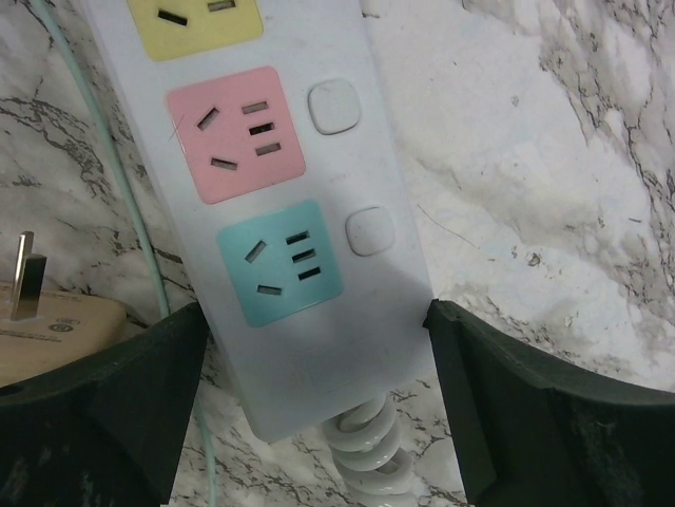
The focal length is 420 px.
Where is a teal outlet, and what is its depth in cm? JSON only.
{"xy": [277, 254], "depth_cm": 13.0}
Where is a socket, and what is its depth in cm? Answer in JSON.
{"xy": [235, 131], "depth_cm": 12.1}
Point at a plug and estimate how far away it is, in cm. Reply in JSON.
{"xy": [50, 327], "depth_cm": 11.0}
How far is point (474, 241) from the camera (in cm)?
18.9
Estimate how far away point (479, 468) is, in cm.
10.1
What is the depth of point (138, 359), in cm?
9.4
